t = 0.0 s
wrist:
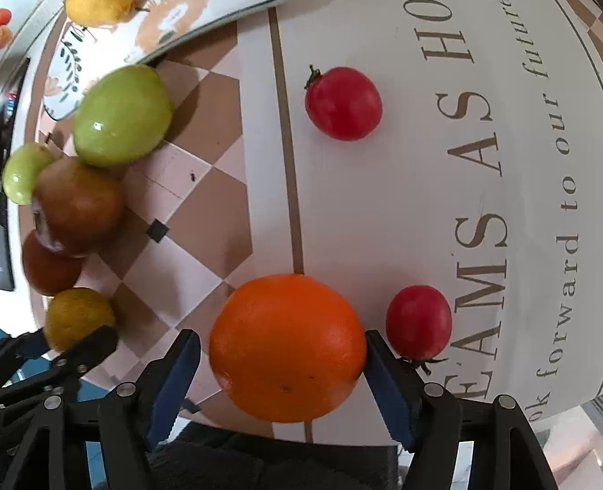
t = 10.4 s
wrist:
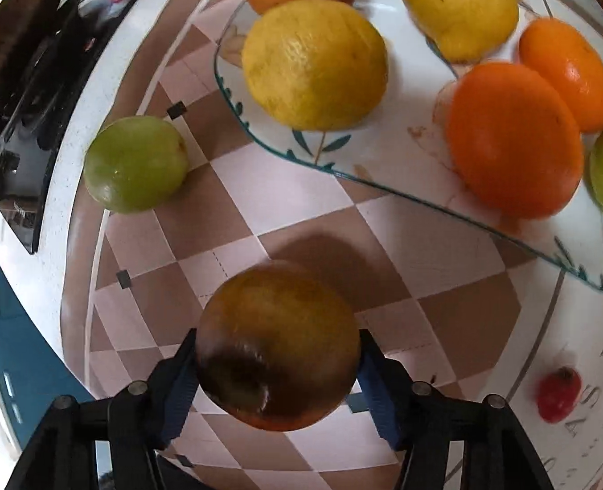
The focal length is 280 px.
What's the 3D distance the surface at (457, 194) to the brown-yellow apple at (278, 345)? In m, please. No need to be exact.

0.09

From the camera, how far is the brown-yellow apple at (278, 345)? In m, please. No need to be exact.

0.08

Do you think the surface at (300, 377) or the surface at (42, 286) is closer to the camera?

surface at (300, 377)

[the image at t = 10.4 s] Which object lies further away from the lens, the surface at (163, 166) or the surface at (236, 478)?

surface at (236, 478)

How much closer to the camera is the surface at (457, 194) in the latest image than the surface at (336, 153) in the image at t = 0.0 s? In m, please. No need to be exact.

0.02

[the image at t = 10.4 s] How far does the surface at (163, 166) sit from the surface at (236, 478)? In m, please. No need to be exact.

0.21

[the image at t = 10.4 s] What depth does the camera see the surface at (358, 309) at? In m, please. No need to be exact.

0.13

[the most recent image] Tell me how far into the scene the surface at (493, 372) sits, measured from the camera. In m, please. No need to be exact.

0.11

